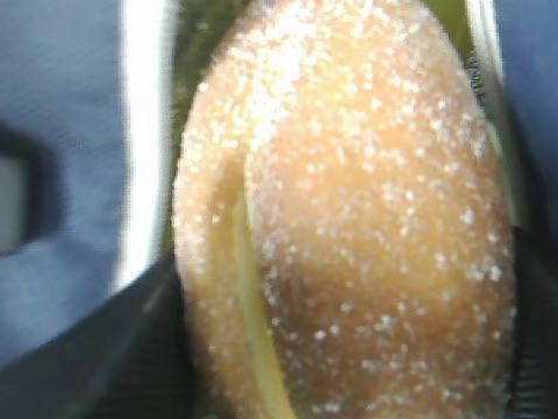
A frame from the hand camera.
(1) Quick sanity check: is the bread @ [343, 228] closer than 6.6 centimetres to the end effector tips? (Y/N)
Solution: Y
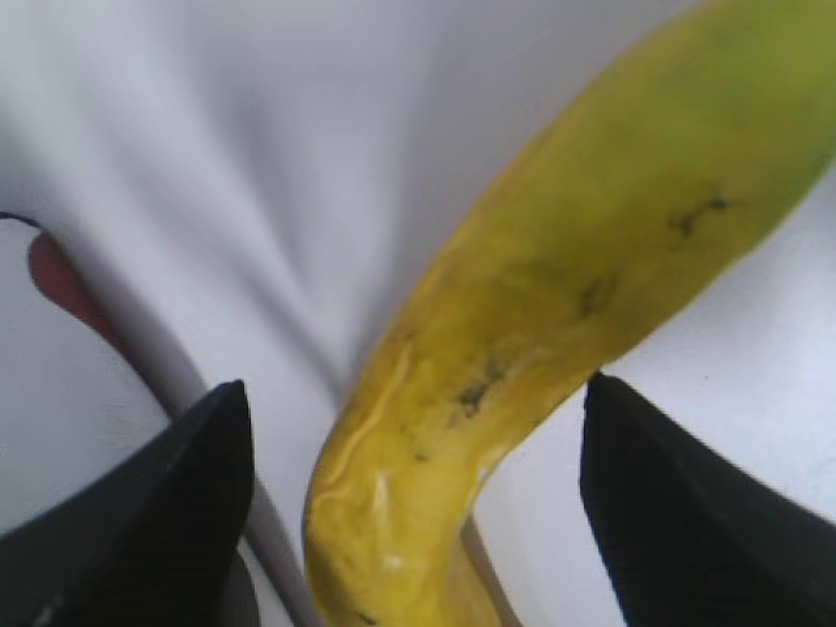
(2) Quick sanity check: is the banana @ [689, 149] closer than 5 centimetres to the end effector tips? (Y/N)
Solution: N
